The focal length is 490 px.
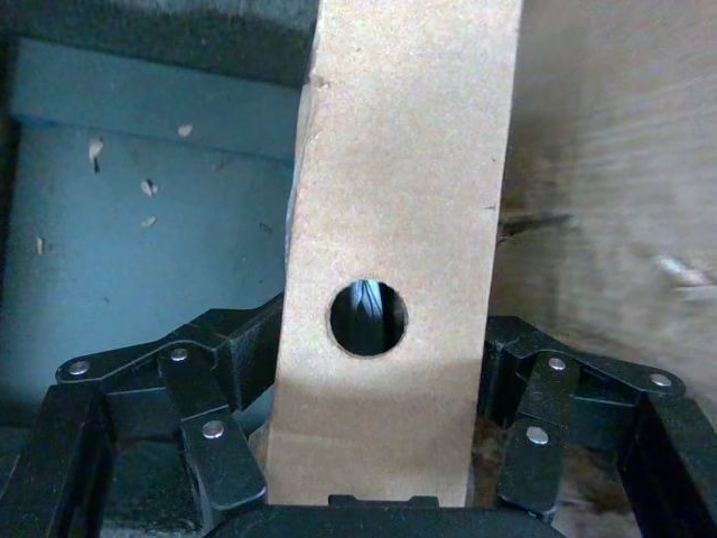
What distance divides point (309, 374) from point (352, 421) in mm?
16

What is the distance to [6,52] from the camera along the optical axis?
258 millimetres

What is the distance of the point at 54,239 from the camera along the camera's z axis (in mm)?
278

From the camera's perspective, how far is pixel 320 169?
0.121 m

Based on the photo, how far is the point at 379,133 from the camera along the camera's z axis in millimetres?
122

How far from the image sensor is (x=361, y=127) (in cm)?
12.2

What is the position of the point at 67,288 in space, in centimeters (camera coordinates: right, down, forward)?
(-17.4, 1.2, 28.1)

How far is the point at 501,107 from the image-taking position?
0.124 m

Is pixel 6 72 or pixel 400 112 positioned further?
pixel 6 72

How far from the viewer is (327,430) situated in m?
0.120

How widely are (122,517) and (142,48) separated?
0.227m

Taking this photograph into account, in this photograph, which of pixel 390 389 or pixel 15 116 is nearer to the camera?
pixel 390 389

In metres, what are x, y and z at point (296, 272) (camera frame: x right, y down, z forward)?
(-0.016, 0.001, 0.121)

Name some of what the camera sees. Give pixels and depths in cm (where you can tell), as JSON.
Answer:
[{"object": "carton wall", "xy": [636, 169]}, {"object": "cardboard box", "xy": [402, 202], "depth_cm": 12.2}]

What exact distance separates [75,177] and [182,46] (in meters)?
0.103

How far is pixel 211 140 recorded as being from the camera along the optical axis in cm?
27.9

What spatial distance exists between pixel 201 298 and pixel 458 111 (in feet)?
0.716
